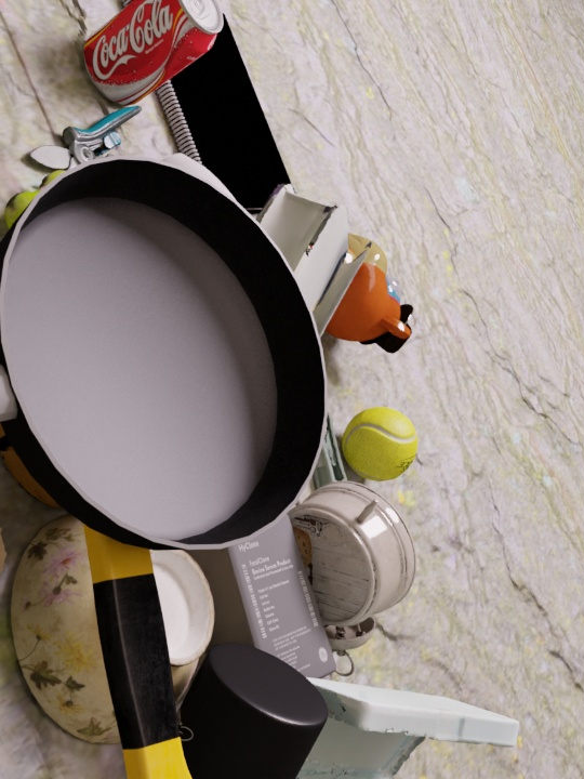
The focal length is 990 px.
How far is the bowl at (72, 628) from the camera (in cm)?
59.8
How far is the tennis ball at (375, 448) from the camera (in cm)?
87.4
